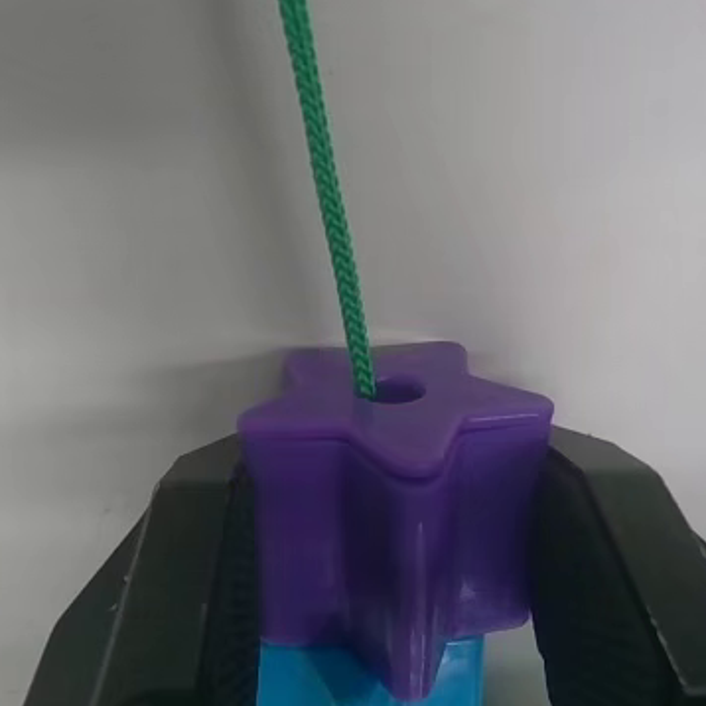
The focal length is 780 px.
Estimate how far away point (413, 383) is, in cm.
8.9
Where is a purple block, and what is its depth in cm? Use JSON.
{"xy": [393, 495], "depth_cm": 7.6}
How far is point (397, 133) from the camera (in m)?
0.086
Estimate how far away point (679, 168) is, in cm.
8.8
